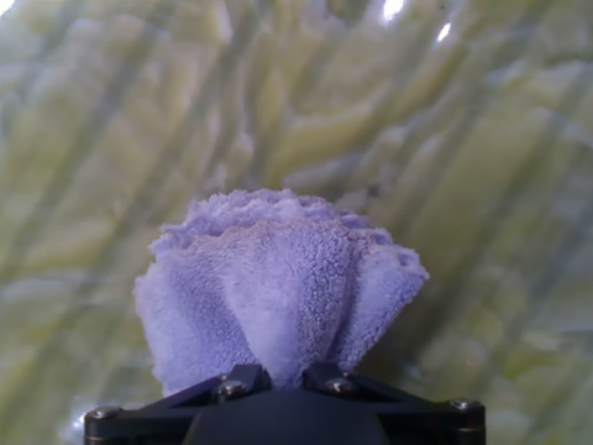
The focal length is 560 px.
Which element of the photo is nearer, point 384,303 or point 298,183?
point 384,303

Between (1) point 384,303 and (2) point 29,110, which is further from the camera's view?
(2) point 29,110

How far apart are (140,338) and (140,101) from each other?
12.1 cm

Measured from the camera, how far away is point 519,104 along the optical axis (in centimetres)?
28.4

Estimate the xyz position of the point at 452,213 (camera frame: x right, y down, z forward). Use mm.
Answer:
(81, -5, 288)

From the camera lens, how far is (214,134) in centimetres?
28.3

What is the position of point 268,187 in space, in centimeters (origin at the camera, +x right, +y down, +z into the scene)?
(-1.4, -1.8, 28.5)

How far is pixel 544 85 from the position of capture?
11.16 inches

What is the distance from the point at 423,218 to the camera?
0.288 m

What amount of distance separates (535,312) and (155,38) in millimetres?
240

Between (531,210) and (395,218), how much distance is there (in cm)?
7.0

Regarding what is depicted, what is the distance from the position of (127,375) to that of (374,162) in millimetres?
169

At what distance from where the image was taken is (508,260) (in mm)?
290

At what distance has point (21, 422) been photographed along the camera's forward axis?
0.962 ft

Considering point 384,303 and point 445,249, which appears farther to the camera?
point 445,249

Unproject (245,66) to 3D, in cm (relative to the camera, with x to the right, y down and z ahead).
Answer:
(-2.6, -7.9, 28.1)

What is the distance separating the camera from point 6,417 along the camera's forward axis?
0.293m

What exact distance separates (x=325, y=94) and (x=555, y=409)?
204 millimetres

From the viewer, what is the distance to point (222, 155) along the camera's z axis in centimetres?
28.4

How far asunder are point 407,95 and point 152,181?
5.38 inches

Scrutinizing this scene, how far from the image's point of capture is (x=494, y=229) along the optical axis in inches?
11.36
